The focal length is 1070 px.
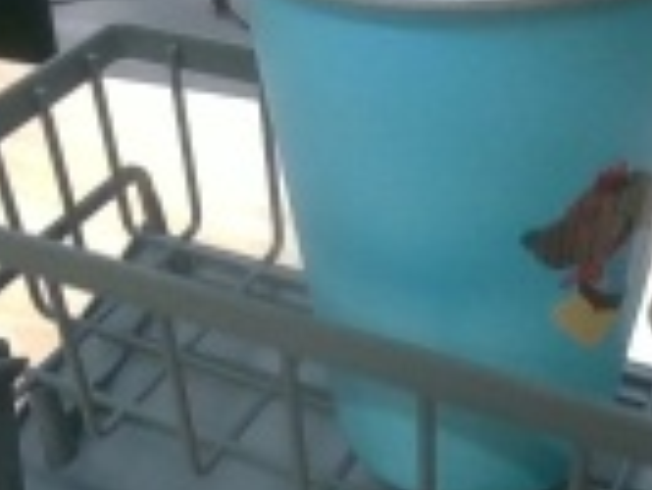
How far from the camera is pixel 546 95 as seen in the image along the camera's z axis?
0.496 feet

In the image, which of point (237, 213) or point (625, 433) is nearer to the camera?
point (625, 433)

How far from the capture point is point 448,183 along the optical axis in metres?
0.16

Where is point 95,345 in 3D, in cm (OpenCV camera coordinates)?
(-6.3, 2.8, 29.1)

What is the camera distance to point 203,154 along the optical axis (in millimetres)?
434

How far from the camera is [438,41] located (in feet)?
0.48

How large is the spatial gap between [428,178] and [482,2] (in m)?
0.03

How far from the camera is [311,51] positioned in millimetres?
159

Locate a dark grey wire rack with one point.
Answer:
(105, 198)

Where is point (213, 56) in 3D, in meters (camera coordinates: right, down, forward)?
(-0.028, -0.047, 0.272)

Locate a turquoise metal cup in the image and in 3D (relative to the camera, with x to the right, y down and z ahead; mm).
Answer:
(487, 144), at (24, -14, 157)

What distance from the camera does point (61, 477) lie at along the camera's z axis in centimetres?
26.9

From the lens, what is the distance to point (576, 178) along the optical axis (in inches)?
6.38

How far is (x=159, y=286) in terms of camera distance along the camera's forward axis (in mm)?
194

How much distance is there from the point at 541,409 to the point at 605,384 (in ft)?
0.15

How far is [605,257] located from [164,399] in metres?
0.14

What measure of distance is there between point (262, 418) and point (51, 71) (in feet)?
0.33
